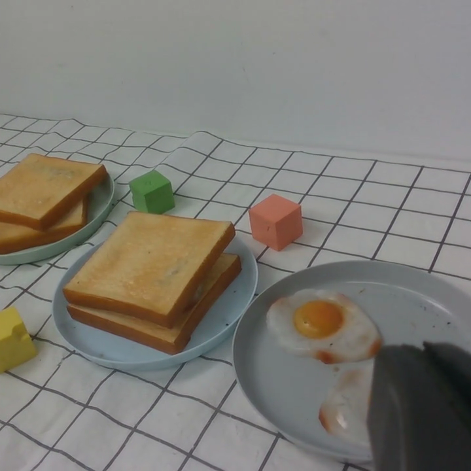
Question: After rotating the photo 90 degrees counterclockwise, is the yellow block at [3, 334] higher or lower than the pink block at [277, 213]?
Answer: lower

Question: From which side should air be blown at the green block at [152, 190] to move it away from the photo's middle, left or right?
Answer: right

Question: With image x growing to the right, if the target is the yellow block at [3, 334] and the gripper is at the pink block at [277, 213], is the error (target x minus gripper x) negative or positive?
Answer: negative

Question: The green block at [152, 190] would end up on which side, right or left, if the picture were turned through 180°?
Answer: right

